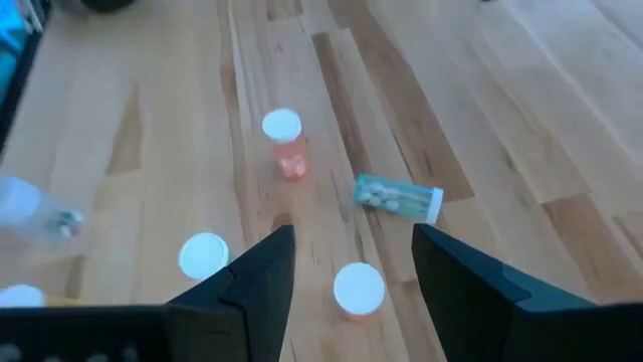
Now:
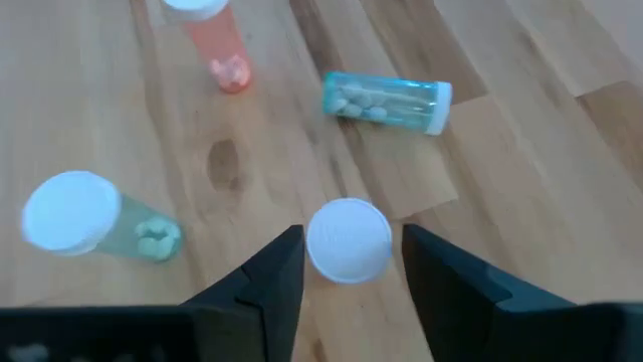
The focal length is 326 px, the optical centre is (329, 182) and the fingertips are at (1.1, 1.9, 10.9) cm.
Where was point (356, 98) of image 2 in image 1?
[377, 193]
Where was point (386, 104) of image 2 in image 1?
[398, 199]
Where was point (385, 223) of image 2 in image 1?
[383, 284]
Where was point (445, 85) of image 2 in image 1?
[439, 191]
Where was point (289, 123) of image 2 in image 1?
[330, 205]
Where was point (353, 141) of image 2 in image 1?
[373, 222]
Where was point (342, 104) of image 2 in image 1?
[367, 196]
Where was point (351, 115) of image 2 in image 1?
[373, 204]
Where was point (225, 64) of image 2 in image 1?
[290, 161]
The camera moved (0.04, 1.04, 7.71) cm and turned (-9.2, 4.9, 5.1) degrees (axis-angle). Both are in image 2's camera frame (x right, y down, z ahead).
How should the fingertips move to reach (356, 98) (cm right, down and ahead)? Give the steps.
Same point in image 1: (377, 193)
Lens distortion: small
Corrected for the turn = (377, 193) rotated by (9.2, -4.9, -5.1) degrees = (348, 138)
Disparity in y = 138 − 98 = 40 px
Pixels from centre = 138 − 182 = -44 px
Depth = (focal length × move down − pixels from centre × move ahead) ÷ disparity = (326 × 1.04 − (-44) × 7.71) ÷ 40 = (339.04 − (-339.24)) ÷ 40 = 678.28 ÷ 40 = 17.0 cm
Right of the camera = (x − centre x) × depth ÷ focal length = (356 − 329) × 17.0 ÷ 326 = 1.4 cm
Down from the camera = (y − centre y) × depth ÷ focal length = (98 − 182) × 17.0 ÷ 326 = -4.4 cm
Offset = (right, down, depth) − fingertips = (1.4, -4.4, 17.0) − (1.1, 1.9, 10.9) = (0.3, -6.3, 6.1) cm
Would the fingertips close on that exact spot? no
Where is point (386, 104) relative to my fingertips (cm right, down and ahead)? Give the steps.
Same point in image 1: (398, 199)
Lens distortion: small
Corrected for the turn = (398, 199) rotated by (9.2, -4.9, -5.1) degrees = (369, 142)
Disparity in y = 142 − 104 = 38 px
Pixels from centre = 142 − 182 = -40 px
Depth = (focal length × move down − pixels from centre × move ahead) ÷ disparity = (326 × 1.04 − (-40) × 7.71) ÷ 38 = (339.04 − (-308.4)) ÷ 38 = 647.44 ÷ 38 = 17.0 cm
Right of the camera = (x − centre x) × depth ÷ focal length = (386 − 329) × 17.0 ÷ 326 = 3.0 cm
Down from the camera = (y − centre y) × depth ÷ focal length = (104 − 182) × 17.0 ÷ 326 = -4.1 cm
Offset = (right, down, depth) − fingertips = (3.0, -4.1, 17.0) − (1.1, 1.9, 10.9) = (1.9, -6.0, 6.1) cm
Would the fingertips close on that exact spot? no
